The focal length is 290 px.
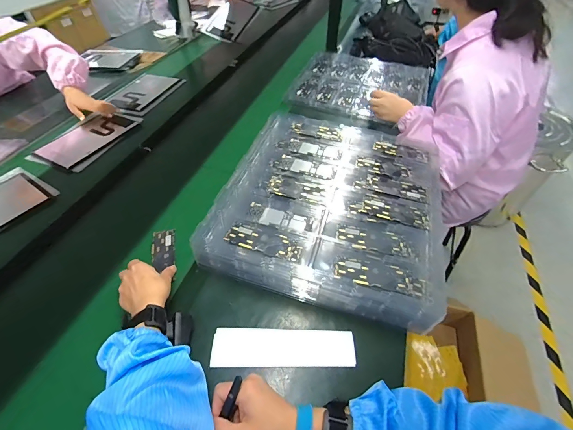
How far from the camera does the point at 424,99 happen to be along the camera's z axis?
981 millimetres

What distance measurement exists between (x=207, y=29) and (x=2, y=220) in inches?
47.67

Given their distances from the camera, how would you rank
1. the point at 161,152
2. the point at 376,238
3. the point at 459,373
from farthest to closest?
the point at 459,373, the point at 161,152, the point at 376,238

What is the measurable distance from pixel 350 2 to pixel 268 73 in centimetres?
110.6

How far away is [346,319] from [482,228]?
1.454m

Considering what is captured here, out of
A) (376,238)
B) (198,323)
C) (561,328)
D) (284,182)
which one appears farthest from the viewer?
(561,328)

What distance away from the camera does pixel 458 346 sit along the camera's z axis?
3.569 feet

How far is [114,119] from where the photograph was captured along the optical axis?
2.927ft

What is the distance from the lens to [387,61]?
1.148 m

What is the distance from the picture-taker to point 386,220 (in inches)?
21.39

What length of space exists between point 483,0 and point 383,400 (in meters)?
0.816

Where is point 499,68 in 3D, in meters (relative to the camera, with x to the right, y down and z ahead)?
(0.461, -0.316, 0.628)

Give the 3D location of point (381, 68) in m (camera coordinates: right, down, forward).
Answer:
(0.368, -0.565, 1.120)

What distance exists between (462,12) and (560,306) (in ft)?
4.337

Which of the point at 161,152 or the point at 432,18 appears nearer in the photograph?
the point at 161,152

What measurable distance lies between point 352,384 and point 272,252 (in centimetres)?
23.1

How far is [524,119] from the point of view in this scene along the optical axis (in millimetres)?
680

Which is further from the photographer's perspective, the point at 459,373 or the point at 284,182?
the point at 459,373

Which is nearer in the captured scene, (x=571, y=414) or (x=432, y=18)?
(x=571, y=414)

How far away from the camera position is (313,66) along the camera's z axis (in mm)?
1109

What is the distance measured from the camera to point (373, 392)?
1.247 ft

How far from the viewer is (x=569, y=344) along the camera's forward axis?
3.913ft

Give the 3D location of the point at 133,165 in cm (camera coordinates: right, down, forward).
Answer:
(-40.7, -13.1, 77.1)
